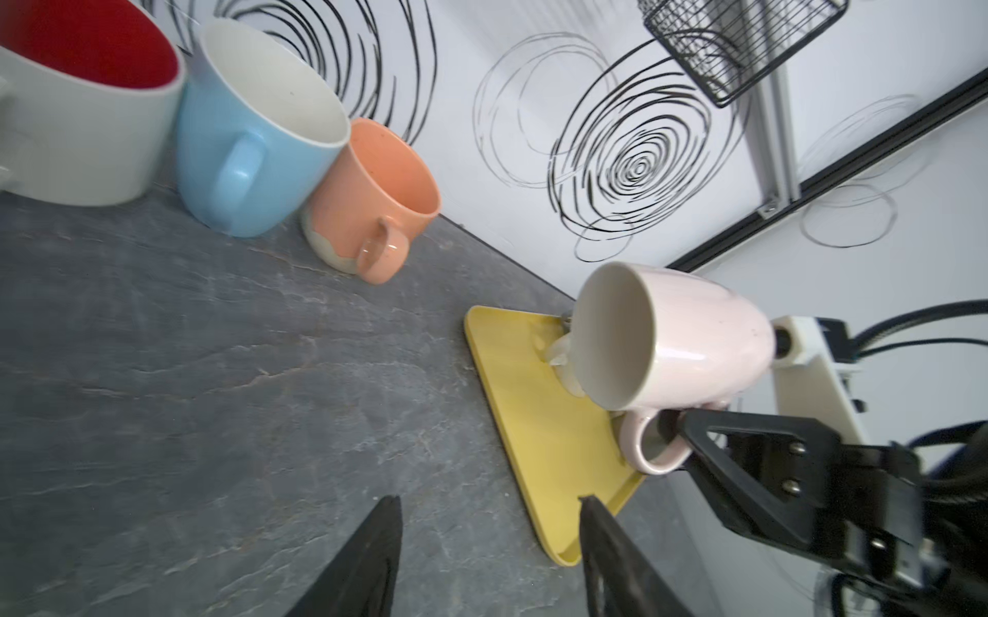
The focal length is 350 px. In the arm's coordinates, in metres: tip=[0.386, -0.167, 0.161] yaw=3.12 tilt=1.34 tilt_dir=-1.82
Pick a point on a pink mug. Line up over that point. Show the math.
Pink mug: pixel (674, 343)
Spot straight below the gripper: (268, 593)
Gap right in the image ≈ 0.091 m
Gap up in the image ≈ 0.084 m
Image right, in the arm's axes = (cos(yaw), sin(yaw)) = (cos(3.12), sin(3.12)) = (-1.000, 0.022)
Image up, in the arm's axes = (-sin(yaw), cos(yaw)) = (-0.022, -1.000)
Move = gap right × image right + gap up × image up = 0.091 × (-1.000, 0.022) + 0.084 × (-0.022, -1.000) = (-0.093, -0.082) m
Target = tip + move = (0.386, -0.167) + (-0.093, -0.082) = (0.293, -0.249) m
Length of the move = √((-0.093)² + (-0.082)²) = 0.124 m
Lined up to begin with (within 0.02 m)? 0.124 ≥ 0.02, so no
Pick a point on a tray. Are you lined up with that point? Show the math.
Tray: pixel (557, 433)
Spot straight below the gripper: (268, 593)
Gap right in the image ≈ 0.278 m
Gap up in the image ≈ 0.178 m
Image right, in the arm's axes = (cos(yaw), sin(yaw)) = (cos(3.12), sin(3.12)) = (-1.000, 0.022)
Image up, in the arm's axes = (-sin(yaw), cos(yaw)) = (-0.022, -1.000)
Move = gap right × image right + gap up × image up = 0.278 × (-1.000, 0.022) + 0.178 × (-0.022, -1.000) = (-0.282, -0.172) m
Target = tip + move = (0.386, -0.167) + (-0.282, -0.172) = (0.104, -0.339) m
Length of the move = √((-0.282)² + (-0.172)²) = 0.330 m
Lined up (within 0.02 m)? 0.330 ≥ 0.02, so no
